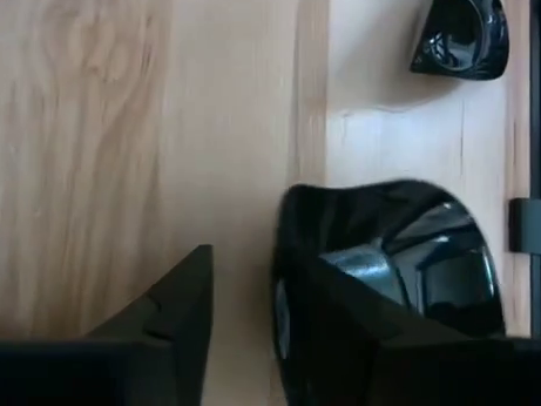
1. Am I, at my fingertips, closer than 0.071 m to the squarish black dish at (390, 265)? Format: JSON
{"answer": true}
